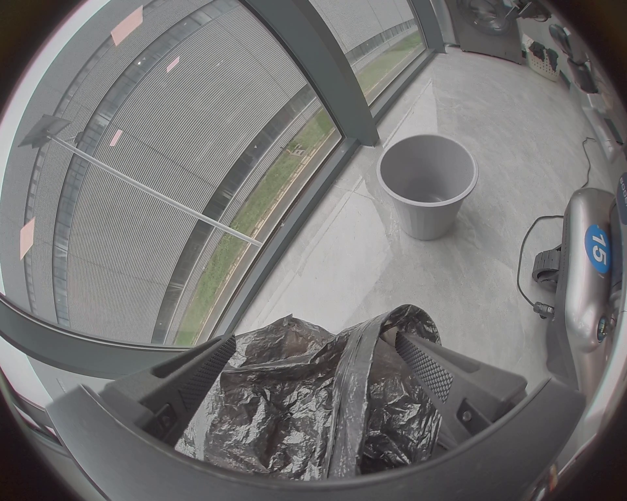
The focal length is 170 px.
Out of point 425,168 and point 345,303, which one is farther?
point 345,303

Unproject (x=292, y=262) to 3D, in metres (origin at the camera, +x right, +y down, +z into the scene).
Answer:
(-0.088, 0.047, 0.726)

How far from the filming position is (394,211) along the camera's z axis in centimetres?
55.9

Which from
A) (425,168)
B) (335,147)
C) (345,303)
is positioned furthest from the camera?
(335,147)

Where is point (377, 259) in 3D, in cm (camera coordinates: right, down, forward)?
(21.3, 2.7, 54.0)

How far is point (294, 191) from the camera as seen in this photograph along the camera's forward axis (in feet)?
2.450

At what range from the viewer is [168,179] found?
406mm

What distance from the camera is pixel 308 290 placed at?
64.0cm

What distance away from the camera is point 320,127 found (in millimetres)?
655

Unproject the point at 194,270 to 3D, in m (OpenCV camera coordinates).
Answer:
(-0.489, 0.080, 0.606)

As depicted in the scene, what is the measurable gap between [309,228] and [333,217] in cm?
11.6

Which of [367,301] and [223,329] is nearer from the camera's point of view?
[367,301]

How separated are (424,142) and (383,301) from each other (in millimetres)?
465

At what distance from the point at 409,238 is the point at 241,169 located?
2.071ft

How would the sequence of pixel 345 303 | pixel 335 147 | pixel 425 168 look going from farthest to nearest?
pixel 335 147 → pixel 345 303 → pixel 425 168

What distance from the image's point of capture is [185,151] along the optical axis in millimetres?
402

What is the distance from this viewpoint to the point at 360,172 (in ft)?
2.259

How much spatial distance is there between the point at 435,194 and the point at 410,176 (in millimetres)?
117

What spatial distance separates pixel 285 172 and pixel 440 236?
2.053 ft

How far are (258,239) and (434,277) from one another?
27.42 inches

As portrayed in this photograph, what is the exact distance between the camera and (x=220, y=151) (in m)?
0.472

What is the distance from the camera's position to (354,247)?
1.960ft
